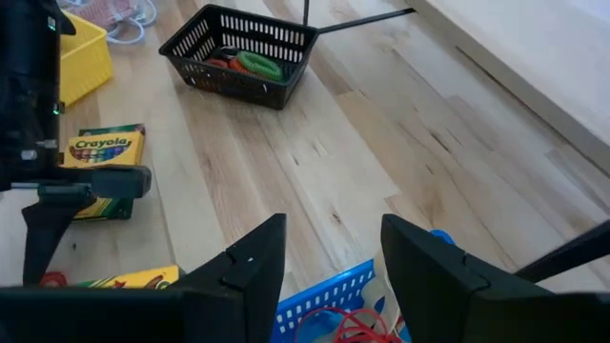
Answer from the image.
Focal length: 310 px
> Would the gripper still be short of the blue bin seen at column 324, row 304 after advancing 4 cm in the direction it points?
yes
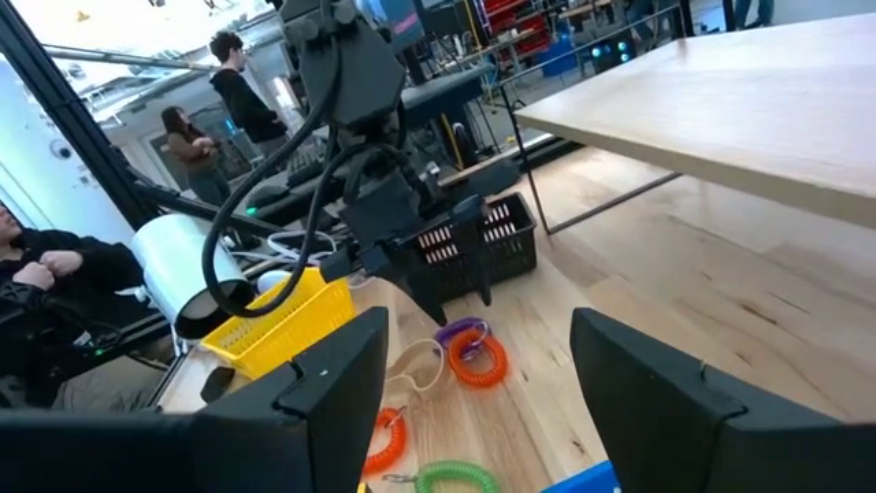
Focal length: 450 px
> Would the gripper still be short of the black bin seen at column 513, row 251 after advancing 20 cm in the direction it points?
yes
